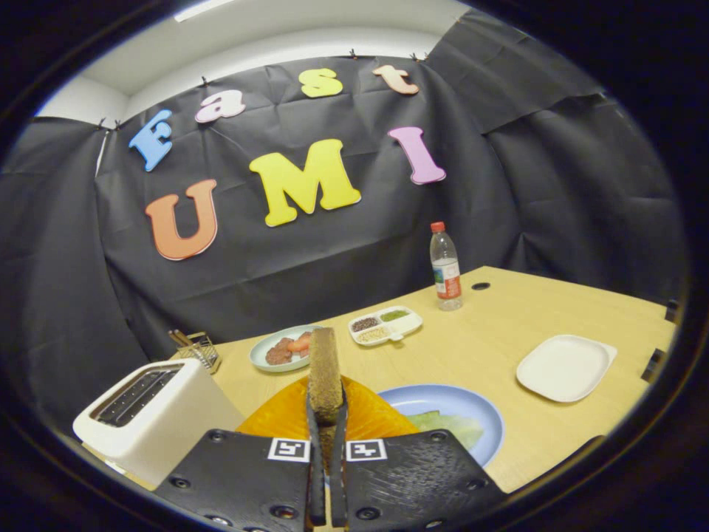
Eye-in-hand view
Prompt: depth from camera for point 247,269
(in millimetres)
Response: 777 millimetres

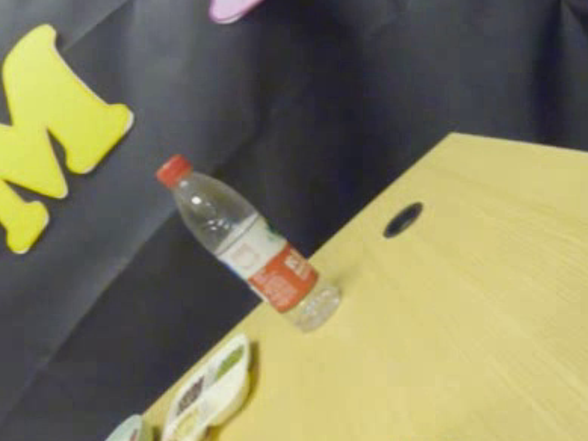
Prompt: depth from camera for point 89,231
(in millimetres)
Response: 830 millimetres

